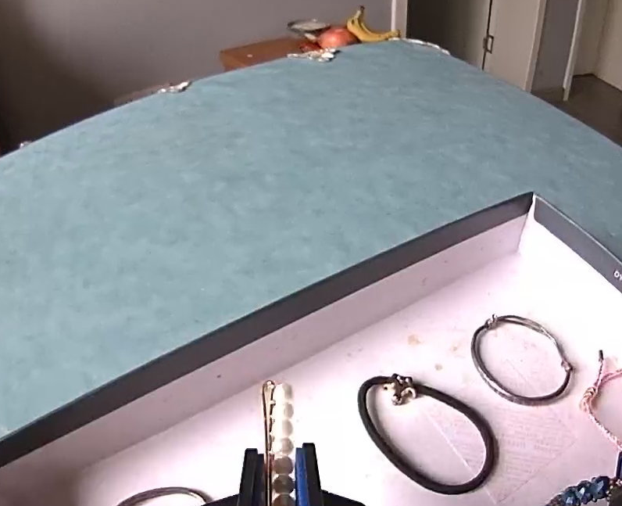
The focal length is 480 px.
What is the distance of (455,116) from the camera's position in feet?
1.31

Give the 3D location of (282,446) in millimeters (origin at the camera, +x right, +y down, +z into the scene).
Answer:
(-8, 52, 123)

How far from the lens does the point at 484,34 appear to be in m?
2.21

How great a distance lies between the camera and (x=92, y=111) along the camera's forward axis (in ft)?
4.04

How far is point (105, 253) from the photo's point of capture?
0.27 metres

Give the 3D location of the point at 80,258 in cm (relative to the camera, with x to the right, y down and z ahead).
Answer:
(-13.9, -0.1, 26.9)

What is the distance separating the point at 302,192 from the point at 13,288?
19.1 cm

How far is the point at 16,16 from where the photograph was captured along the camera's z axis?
95.1 centimetres

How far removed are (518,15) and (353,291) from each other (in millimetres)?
2393

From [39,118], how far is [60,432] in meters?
1.27

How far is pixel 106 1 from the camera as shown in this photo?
1071 millimetres

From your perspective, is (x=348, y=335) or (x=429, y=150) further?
(x=429, y=150)

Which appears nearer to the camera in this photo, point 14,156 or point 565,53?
point 14,156

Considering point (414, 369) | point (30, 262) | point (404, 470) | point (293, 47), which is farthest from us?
point (293, 47)

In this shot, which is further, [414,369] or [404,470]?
[414,369]

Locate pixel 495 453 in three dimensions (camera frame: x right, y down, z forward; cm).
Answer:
(7.6, 7.7, 17.0)

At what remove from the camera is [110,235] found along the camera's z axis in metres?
0.28

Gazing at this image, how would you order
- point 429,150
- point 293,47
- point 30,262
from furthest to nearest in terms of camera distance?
point 293,47 > point 429,150 > point 30,262

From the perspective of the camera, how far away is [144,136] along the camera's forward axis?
38.2cm

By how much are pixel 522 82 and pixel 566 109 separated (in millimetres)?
308

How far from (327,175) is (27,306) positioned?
0.677 feet

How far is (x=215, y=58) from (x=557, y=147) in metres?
1.20

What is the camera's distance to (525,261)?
255mm
